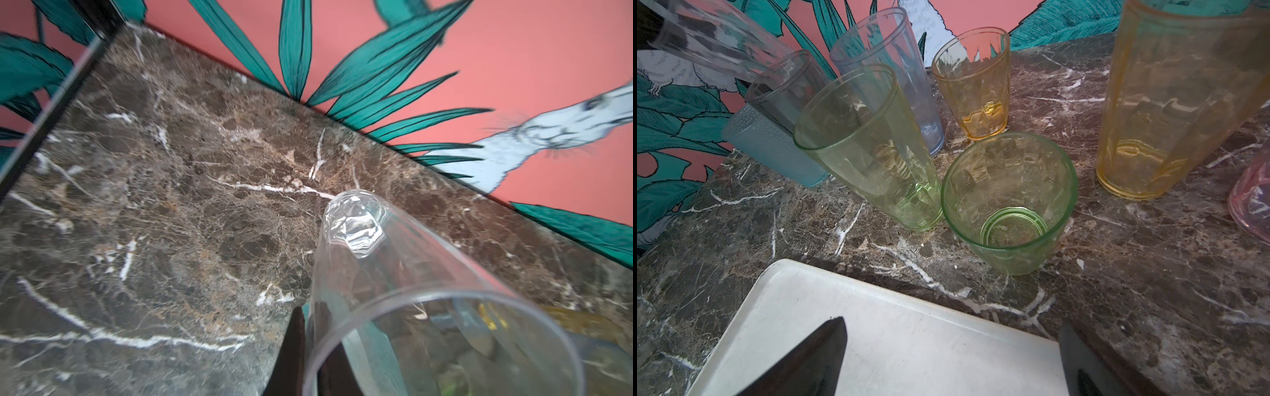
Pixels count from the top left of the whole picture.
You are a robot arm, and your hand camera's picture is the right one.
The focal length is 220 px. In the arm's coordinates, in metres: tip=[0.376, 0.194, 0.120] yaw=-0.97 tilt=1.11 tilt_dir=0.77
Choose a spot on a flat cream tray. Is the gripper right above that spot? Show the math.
Flat cream tray: at (911, 342)
Where the gripper would land: (992, 349)
Gap right in the picture ≈ -0.071 m
Gap up in the picture ≈ 0.006 m
Picture right, in the arm's axes = (cos(yaw), sin(yaw)) = (cos(-0.97), sin(-0.97)) = (0.565, -0.825)
Picture up, in the arm's axes = (-sin(yaw), cos(yaw)) = (0.825, 0.565)
Move = gap right * picture right + gap up * picture up = -0.071 * (0.565, -0.825) + 0.006 * (0.825, 0.565) = (-0.035, 0.062) m
Goal = tip + move = (0.376, 0.194) + (-0.035, 0.062) = (0.341, 0.256) m
Distance to move = sqrt((-0.035)^2 + 0.062^2) = 0.071 m
Lined up (within 0.02 m)? 0.071 >= 0.02, so no
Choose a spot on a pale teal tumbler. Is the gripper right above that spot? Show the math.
Pale teal tumbler: at (774, 150)
Where the gripper would land: (992, 349)
Gap right in the picture ≈ -0.251 m
Gap up in the picture ≈ 0.207 m
Picture right, in the arm's axes = (cos(yaw), sin(yaw)) = (cos(-0.97), sin(-0.97)) = (0.565, -0.825)
Picture up, in the arm's axes = (-sin(yaw), cos(yaw)) = (0.825, 0.565)
Move = gap right * picture right + gap up * picture up = -0.251 * (0.565, -0.825) + 0.207 * (0.825, 0.565) = (0.029, 0.324) m
Goal = tip + move = (0.376, 0.194) + (0.029, 0.324) = (0.405, 0.518) m
Distance to move = sqrt(0.029^2 + 0.324^2) = 0.325 m
Lined up (within 0.02 m)? 0.325 >= 0.02, so no
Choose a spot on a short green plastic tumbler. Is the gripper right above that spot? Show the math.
Short green plastic tumbler: at (1008, 206)
Where the gripper would land: (992, 349)
Gap right in the picture ≈ 0.030 m
Gap up in the picture ≈ 0.115 m
Picture right, in the arm's axes = (cos(yaw), sin(yaw)) = (cos(-0.97), sin(-0.97)) = (0.565, -0.825)
Picture up, in the arm's axes = (-sin(yaw), cos(yaw)) = (0.825, 0.565)
Move = gap right * picture right + gap up * picture up = 0.030 * (0.565, -0.825) + 0.115 * (0.825, 0.565) = (0.112, 0.040) m
Goal = tip + move = (0.376, 0.194) + (0.112, 0.040) = (0.488, 0.234) m
Distance to move = sqrt(0.112^2 + 0.040^2) = 0.119 m
Lined up (within 0.02 m)? 0.119 >= 0.02, so no
